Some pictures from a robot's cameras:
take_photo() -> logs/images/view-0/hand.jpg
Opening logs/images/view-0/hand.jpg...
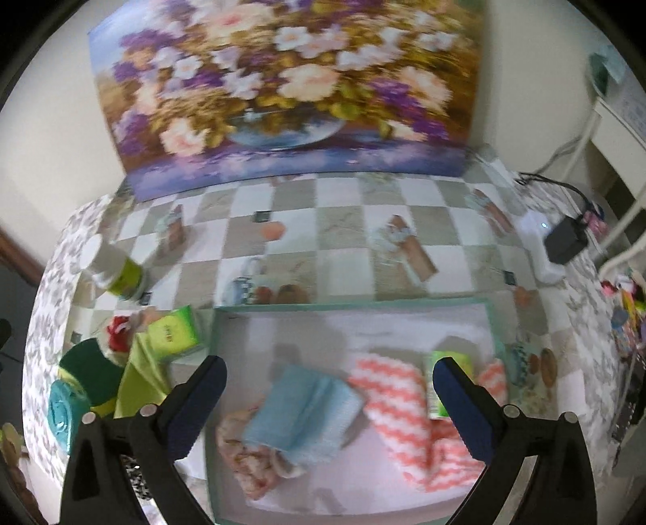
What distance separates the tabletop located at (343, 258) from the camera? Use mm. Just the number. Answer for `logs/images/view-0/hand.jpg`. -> 280
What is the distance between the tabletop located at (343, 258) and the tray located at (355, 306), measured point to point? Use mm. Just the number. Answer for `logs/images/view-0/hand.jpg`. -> 69
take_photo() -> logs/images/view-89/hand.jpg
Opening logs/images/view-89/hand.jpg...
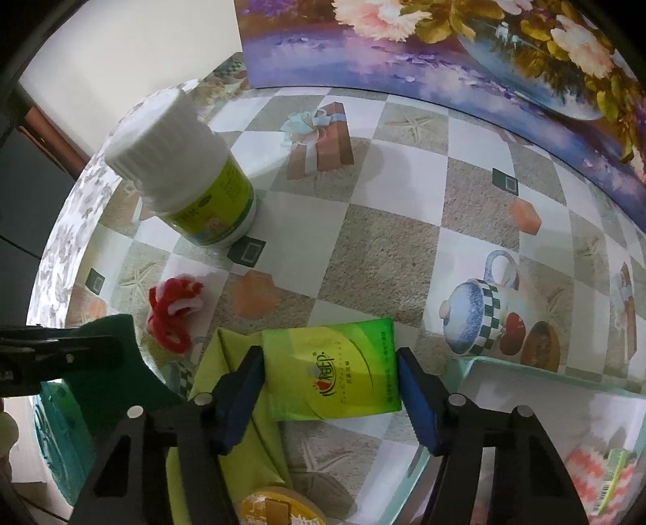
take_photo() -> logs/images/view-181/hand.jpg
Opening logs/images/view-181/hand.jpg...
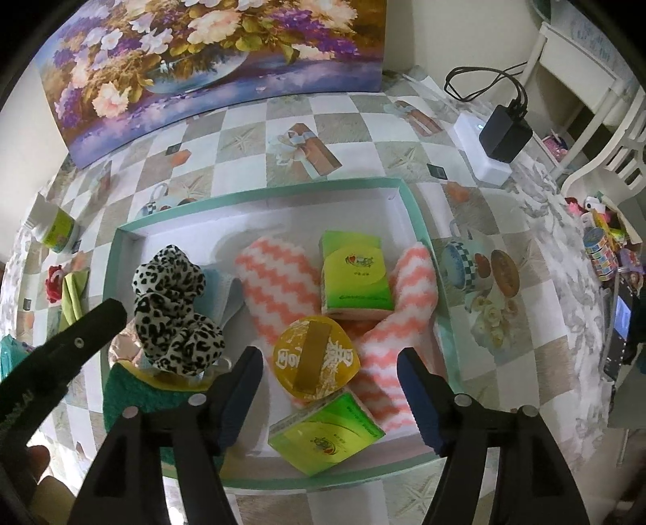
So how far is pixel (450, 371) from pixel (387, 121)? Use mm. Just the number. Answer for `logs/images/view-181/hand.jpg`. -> 296
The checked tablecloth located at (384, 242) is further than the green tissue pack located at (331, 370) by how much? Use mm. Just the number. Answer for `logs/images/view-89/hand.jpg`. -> 39
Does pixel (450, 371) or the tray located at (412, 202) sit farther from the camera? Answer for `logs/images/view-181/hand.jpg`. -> tray located at (412, 202)
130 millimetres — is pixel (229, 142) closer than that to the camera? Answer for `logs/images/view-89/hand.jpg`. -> No
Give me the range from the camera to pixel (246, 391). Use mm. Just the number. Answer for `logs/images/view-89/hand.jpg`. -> 87
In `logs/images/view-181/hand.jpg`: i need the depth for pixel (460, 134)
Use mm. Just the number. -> 266
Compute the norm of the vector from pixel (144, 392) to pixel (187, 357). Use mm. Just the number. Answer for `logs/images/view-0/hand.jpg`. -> 75
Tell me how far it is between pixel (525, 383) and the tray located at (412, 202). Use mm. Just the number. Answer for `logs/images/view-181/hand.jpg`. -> 210
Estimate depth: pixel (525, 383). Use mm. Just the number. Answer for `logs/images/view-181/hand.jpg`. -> 174
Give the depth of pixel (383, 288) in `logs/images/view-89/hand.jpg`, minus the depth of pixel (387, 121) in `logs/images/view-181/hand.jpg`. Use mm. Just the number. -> -128
